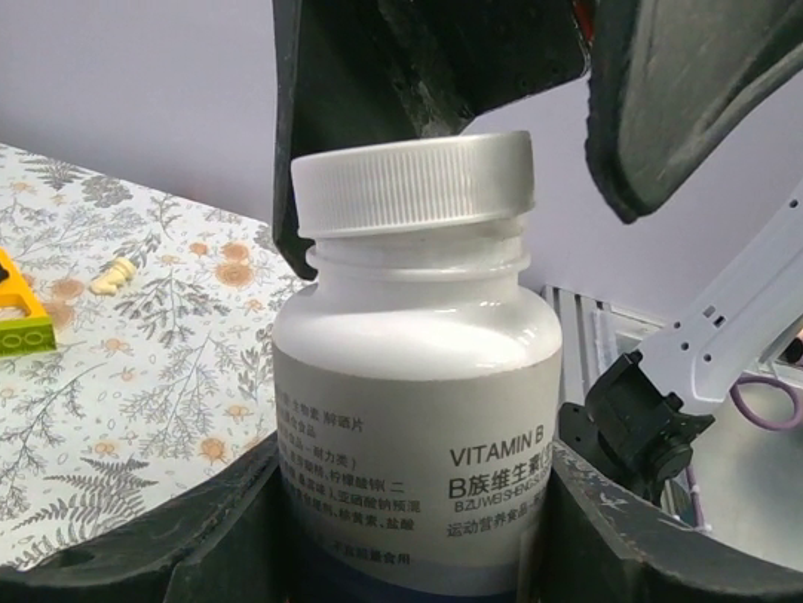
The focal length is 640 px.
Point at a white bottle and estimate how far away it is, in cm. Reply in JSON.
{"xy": [417, 342], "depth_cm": 9.2}
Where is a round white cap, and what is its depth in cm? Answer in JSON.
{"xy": [422, 184], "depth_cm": 8.6}
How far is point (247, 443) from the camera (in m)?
0.534
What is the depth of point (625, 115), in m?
0.077
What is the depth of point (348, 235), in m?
0.090
